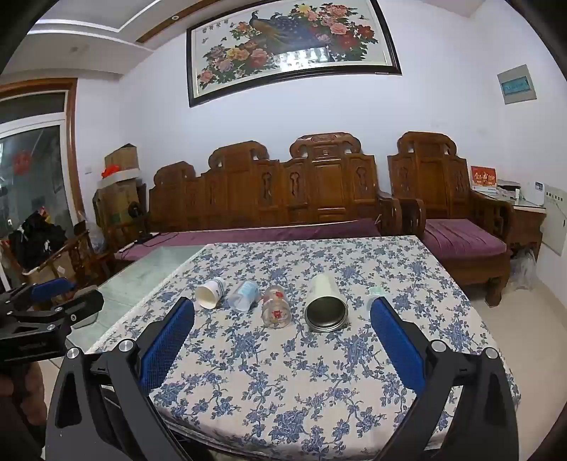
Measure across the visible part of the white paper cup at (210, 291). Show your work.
Real span ≈ 6.8 cm
Endpoints: (205, 282), (217, 305)
Span in the image = sqrt((217 - 205)^2 + (305 - 282)^2) = 26 px
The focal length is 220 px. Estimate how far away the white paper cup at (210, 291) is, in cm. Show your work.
Depth = focal length * real span / span in the image = 220 * 6.8 / 26 = 57.5 cm
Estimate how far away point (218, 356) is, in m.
0.393
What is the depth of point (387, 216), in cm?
108.0
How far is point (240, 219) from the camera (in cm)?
171.8
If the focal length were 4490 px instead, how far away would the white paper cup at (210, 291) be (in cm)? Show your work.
Depth = focal length * real span / span in the image = 4490 * 6.8 / 26 = 1174.3 cm
